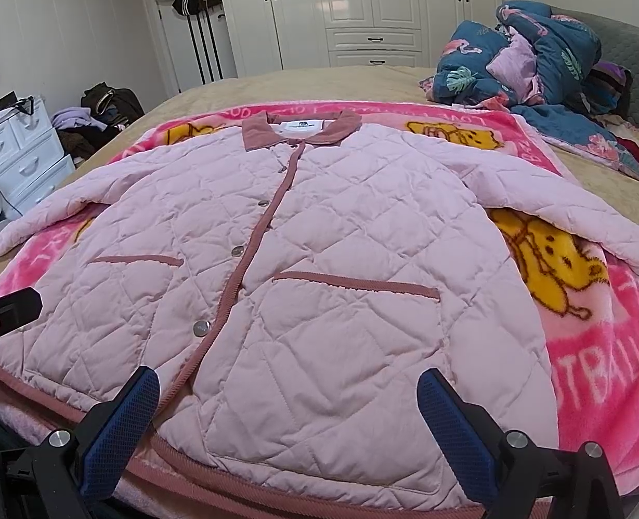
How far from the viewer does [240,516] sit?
0.154m

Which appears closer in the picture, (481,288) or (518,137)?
(481,288)

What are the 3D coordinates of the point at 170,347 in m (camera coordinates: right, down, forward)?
(-0.118, 0.069, 0.227)

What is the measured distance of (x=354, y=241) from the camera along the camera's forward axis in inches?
12.44

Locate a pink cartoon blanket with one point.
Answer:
(603, 357)

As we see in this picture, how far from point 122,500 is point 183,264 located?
232 mm

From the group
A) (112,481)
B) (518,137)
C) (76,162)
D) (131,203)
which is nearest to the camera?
(112,481)

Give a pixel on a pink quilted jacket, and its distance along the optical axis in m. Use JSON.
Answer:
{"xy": [290, 279], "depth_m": 0.275}

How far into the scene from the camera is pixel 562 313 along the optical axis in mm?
253

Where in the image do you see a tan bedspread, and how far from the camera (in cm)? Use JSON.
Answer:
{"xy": [394, 77], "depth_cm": 127.8}

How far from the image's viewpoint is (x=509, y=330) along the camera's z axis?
0.210 metres

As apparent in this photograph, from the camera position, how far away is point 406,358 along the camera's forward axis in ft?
0.671

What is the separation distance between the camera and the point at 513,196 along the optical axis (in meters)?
0.355

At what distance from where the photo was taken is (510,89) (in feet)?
2.569

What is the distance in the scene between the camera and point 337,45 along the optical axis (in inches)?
88.54

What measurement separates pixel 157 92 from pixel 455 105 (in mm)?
3247

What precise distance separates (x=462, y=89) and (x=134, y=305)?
1004 mm

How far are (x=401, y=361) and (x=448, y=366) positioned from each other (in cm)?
3.5

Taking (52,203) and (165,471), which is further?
(52,203)

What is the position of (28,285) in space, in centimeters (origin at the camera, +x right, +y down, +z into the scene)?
(-44.5, 3.0, 33.9)
